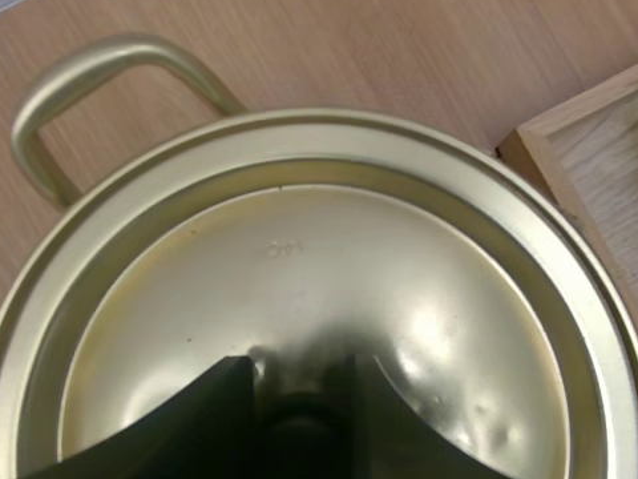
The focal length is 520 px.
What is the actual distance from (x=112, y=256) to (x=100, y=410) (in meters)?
0.040

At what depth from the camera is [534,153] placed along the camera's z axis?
7.10 inches

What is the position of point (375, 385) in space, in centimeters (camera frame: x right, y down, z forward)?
(1.2, 3.1, 10.9)

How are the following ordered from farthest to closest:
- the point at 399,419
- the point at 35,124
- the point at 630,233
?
the point at 630,233
the point at 35,124
the point at 399,419

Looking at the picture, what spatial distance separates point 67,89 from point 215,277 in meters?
0.055

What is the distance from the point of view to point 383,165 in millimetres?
131

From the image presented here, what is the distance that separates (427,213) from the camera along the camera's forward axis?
0.133m

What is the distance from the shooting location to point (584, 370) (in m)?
0.123

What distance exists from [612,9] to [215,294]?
7.80 inches

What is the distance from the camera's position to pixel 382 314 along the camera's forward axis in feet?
0.428

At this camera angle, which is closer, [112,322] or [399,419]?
[399,419]

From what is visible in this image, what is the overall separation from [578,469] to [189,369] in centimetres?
10.2

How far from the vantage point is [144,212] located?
13.5 centimetres

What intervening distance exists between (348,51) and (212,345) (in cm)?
13.9

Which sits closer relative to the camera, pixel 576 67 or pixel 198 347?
pixel 198 347

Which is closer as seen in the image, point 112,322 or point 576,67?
point 112,322

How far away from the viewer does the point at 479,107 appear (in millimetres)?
209

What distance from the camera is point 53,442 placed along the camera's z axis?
13.4 centimetres

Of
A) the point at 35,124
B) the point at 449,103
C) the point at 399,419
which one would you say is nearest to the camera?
the point at 399,419

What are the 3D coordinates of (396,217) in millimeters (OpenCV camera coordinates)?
(20, -6, 133)

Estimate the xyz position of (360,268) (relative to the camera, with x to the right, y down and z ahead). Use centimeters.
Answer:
(1.1, 0.7, 13.3)

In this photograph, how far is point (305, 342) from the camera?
0.437 ft

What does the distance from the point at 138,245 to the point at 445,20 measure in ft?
0.513
